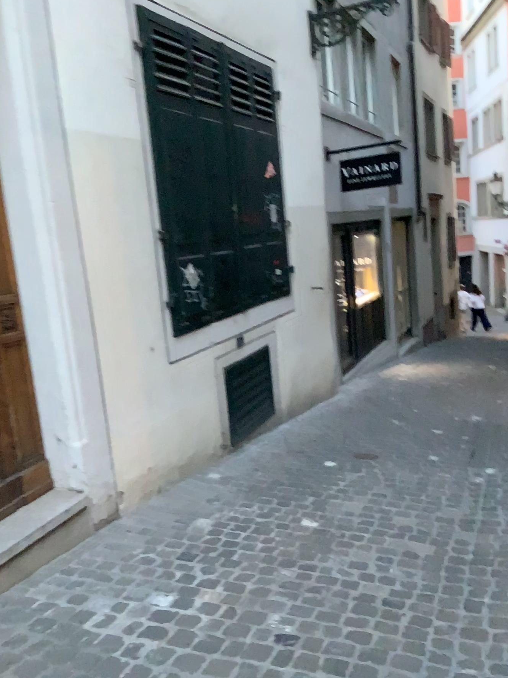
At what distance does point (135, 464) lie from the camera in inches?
143

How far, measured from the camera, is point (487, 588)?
258 centimetres

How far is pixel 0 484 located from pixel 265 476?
1.75m

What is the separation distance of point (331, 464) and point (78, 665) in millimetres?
2497

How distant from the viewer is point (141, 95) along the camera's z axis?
12.0 ft

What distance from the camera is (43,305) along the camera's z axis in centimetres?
308

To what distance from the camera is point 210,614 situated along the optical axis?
2415mm

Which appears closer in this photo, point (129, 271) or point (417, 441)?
point (129, 271)

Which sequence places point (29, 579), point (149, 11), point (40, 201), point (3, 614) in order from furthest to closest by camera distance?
point (149, 11) → point (40, 201) → point (29, 579) → point (3, 614)

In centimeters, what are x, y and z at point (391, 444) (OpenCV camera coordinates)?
(106, 81, 477)

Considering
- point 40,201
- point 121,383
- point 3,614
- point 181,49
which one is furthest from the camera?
point 181,49

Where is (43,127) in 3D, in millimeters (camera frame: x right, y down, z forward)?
(-1019, -1025, 2964)

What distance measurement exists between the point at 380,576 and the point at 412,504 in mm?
940

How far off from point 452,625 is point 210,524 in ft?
4.55

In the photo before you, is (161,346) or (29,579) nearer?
(29,579)

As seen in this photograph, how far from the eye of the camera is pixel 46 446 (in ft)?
10.5

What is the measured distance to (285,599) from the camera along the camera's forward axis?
2506 mm

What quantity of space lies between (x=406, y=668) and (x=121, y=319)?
2.27 meters

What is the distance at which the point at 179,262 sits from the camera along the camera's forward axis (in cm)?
408

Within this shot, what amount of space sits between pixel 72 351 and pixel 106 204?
2.78ft

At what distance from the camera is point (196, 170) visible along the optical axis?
14.0 ft

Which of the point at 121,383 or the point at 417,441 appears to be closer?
the point at 121,383

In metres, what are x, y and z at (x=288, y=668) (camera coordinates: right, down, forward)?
(0.11, 1.10, 2.07)
